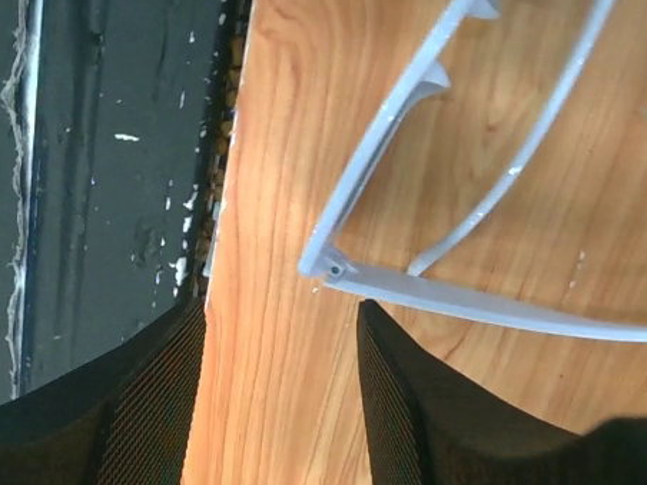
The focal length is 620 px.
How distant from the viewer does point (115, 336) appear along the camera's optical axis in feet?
0.781

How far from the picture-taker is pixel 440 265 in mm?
204

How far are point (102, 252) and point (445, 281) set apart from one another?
0.125 m

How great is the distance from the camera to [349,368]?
22.2 cm

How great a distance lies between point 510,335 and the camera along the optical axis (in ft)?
0.679

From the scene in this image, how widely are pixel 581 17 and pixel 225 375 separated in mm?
169

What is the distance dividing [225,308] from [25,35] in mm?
116

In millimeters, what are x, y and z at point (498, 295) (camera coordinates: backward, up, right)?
(-203, -17, 57)

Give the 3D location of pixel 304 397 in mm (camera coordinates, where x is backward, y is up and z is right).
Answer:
(-229, -57, -7)

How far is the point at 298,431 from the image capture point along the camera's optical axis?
234mm

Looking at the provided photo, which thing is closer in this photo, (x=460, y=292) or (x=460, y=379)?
(x=460, y=379)

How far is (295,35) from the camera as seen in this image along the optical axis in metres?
0.191

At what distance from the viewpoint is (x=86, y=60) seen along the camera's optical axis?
0.679 ft

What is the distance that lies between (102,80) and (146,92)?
0.054ft

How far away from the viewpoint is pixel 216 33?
0.196m

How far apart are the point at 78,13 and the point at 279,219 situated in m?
0.097

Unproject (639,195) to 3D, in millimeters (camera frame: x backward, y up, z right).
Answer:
(-186, 14, 94)

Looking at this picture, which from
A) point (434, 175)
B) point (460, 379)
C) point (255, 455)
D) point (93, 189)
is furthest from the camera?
point (255, 455)

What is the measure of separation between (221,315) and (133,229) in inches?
1.76

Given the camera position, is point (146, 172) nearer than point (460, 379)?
No

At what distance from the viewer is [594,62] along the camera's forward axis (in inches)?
6.98

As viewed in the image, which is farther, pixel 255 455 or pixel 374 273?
pixel 255 455

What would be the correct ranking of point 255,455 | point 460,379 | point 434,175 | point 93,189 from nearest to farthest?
point 460,379, point 434,175, point 93,189, point 255,455
